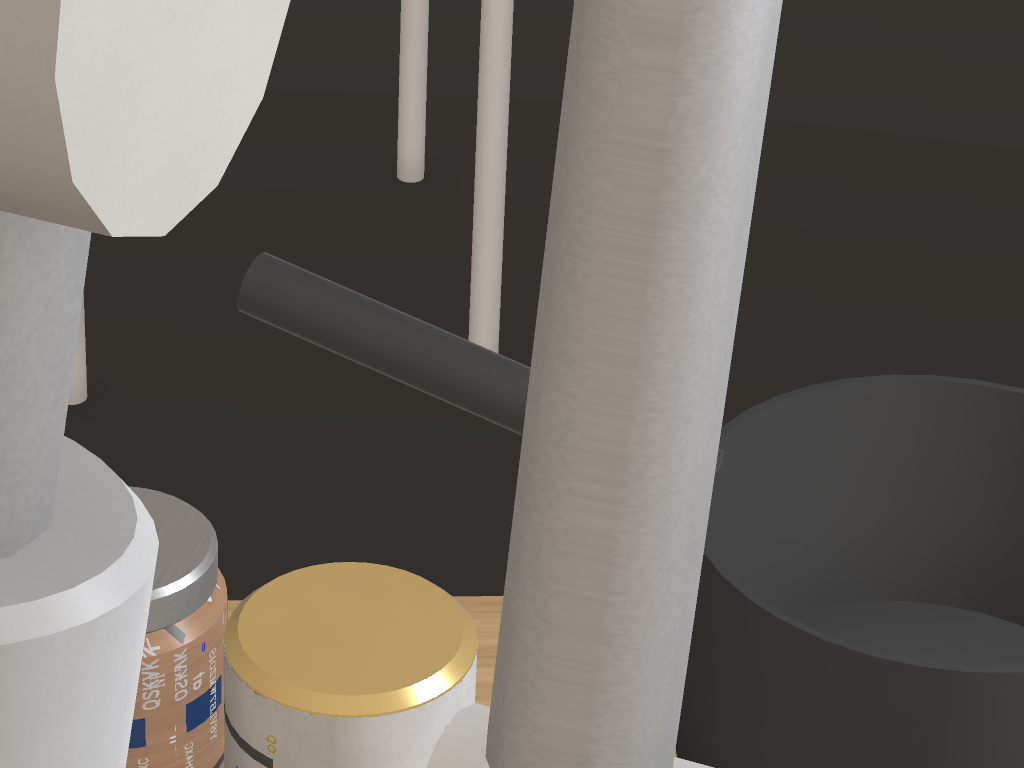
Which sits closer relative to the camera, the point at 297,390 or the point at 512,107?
the point at 297,390

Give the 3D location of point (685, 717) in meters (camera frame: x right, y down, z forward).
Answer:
(0.057, 0.109, 1.039)

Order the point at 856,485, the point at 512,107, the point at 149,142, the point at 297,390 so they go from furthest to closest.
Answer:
the point at 512,107, the point at 297,390, the point at 856,485, the point at 149,142

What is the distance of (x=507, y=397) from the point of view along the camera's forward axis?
41.52 inches

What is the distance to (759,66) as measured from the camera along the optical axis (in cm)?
69.8

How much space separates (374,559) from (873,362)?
576 millimetres

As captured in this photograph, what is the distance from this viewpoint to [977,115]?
3445mm

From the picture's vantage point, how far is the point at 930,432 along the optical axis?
1098mm

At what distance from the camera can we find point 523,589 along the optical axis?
2.442ft

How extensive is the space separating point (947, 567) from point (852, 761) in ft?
0.54

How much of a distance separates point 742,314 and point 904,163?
1.242 ft

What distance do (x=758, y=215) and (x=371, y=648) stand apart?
2344 millimetres

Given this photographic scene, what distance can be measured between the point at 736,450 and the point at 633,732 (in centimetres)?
32.3

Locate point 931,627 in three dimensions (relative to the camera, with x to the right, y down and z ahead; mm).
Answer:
(148, 86, 1120)

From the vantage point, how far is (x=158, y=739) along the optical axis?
95.1cm

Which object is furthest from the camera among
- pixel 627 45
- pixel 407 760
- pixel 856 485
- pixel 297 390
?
pixel 297 390

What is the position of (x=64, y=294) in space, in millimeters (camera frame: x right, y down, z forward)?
(-51, -10, 360)

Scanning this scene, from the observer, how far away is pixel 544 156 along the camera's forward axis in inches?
130.83

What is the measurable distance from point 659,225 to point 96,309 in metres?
2.36

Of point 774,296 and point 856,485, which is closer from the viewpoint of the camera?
point 856,485

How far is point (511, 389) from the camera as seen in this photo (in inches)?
41.52

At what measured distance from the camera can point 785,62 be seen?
353.9 centimetres

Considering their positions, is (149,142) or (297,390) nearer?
(149,142)
